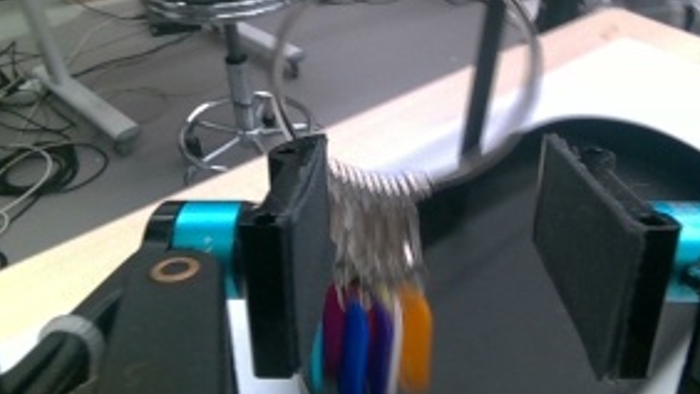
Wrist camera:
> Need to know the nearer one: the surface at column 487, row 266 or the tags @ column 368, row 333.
The tags @ column 368, row 333
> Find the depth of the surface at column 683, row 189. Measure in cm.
34.4 centimeters
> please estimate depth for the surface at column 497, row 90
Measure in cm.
45.9 centimeters
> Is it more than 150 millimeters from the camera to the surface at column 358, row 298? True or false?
True
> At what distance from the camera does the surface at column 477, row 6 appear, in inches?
82.4 inches
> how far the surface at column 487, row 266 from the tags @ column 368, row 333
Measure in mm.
131 millimeters
